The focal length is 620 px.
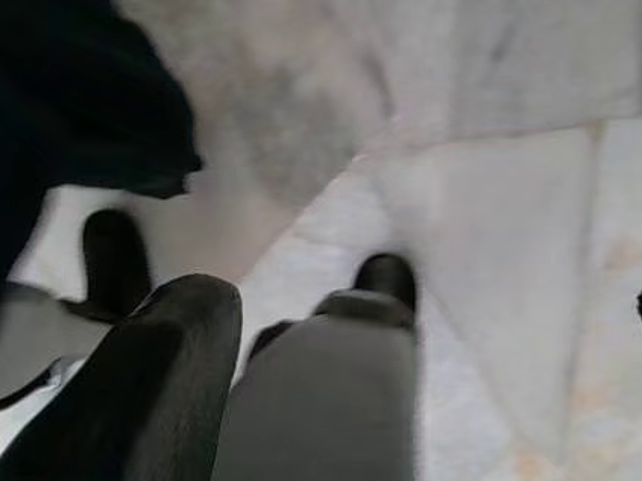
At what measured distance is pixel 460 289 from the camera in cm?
61.8

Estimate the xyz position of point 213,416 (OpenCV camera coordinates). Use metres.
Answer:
(-0.015, 0.025, 0.087)

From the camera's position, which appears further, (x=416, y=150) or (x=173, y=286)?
(x=416, y=150)

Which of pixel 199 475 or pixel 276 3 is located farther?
pixel 276 3

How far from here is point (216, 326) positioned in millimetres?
87

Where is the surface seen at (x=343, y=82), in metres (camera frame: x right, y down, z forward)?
(0.023, -0.158, 0.607)

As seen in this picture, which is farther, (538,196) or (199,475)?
(538,196)

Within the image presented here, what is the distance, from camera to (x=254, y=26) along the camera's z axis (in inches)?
24.14

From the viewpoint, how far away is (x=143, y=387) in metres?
0.066

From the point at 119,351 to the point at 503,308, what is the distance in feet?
1.910

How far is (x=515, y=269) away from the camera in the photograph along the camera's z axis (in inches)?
23.90

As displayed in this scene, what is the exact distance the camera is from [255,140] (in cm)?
62.8

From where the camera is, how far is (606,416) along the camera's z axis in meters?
0.612

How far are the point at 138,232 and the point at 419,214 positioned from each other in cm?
29.7

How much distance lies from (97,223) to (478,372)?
1.392 feet

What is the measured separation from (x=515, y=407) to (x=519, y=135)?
0.911 ft

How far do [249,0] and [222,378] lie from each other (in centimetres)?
58.2

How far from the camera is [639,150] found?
1.891 feet

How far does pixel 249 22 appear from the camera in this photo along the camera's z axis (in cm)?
61.3

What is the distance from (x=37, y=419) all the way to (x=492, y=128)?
0.578m

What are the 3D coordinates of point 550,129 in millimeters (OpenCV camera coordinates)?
(224, -109, 585)
